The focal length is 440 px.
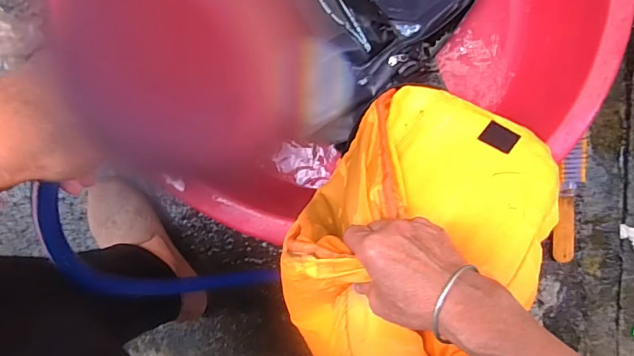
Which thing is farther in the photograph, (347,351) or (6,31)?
(6,31)

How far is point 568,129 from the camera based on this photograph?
519 millimetres

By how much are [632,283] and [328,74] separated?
592 millimetres

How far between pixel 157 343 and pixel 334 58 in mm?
511

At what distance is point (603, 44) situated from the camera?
518 mm

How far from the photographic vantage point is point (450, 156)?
0.50 meters

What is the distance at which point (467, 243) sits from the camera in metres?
0.44

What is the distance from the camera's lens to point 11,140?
0.799ft

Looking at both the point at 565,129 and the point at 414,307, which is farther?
the point at 565,129

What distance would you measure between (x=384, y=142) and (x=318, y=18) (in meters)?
0.25

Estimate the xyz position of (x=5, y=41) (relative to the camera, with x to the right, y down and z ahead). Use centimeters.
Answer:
(-43.1, -18.8, 67.4)

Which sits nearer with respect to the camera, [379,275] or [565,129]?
[379,275]

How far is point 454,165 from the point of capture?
495mm

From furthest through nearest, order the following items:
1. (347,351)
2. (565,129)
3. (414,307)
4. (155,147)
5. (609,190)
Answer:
(609,190)
(155,147)
(565,129)
(347,351)
(414,307)

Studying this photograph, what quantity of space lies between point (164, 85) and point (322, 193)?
264 mm

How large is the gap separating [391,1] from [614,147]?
1.393 feet

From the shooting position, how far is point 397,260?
1.077 ft

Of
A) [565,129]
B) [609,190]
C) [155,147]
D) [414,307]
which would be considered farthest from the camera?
[609,190]

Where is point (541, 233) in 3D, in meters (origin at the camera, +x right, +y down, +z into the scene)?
(0.241, 0.059, 0.449)

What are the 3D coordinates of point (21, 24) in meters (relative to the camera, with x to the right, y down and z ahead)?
(-0.420, -0.218, 0.692)

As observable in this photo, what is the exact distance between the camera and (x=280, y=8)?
2.012 feet

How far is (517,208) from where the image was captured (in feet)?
1.46

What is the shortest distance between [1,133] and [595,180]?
759 mm
